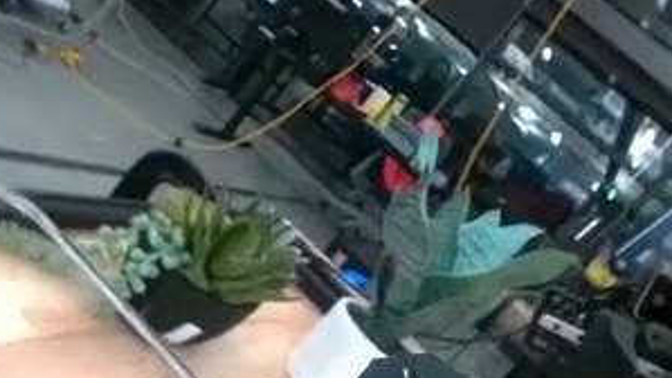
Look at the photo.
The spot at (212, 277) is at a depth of 0.46m.
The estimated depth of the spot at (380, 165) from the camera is 4.42m.
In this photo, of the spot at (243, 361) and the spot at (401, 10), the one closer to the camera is the spot at (243, 361).
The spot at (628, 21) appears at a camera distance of 4.13m.
